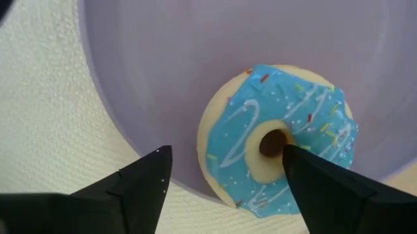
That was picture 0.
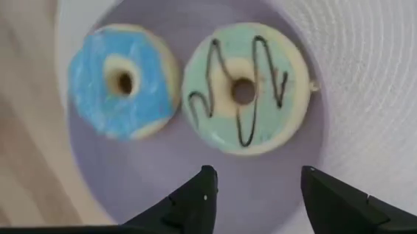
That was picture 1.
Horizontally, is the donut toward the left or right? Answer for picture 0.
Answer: right
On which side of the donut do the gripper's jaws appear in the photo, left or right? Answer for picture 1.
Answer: right
